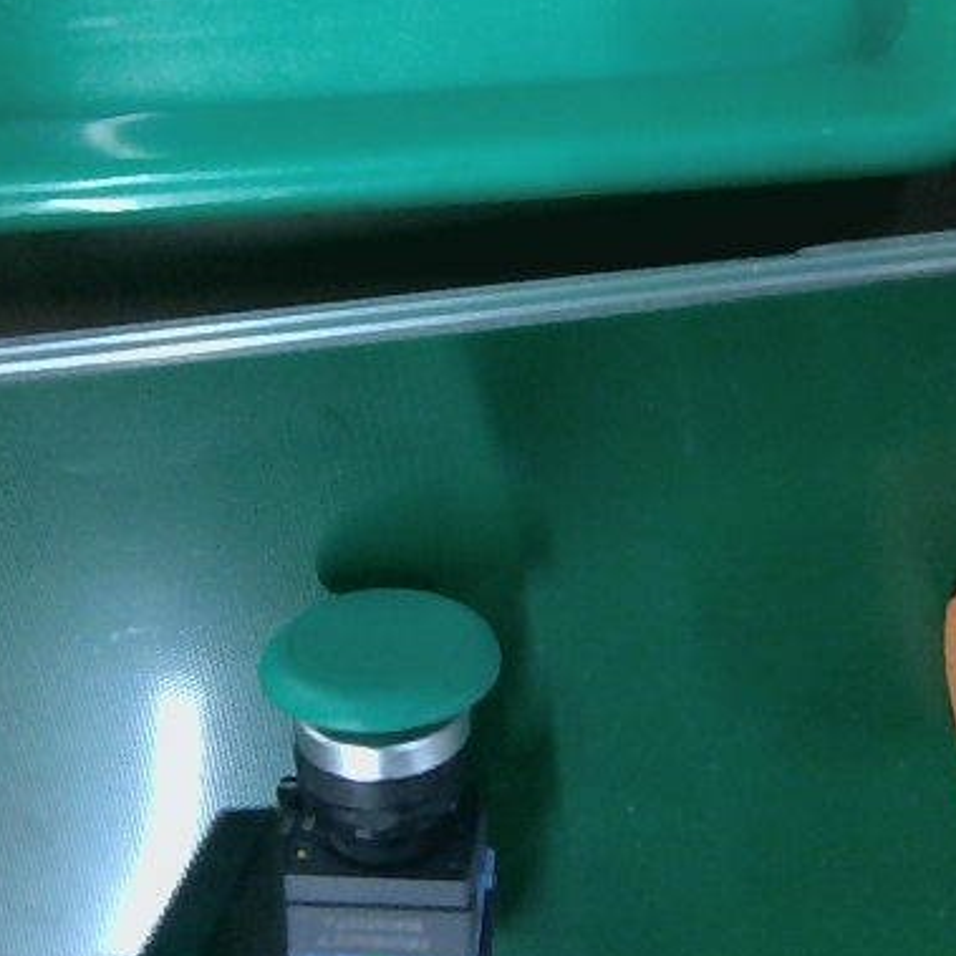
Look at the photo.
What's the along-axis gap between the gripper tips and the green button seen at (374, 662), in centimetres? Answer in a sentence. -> I'd say 2.5 centimeters.
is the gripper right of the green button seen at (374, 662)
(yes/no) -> yes
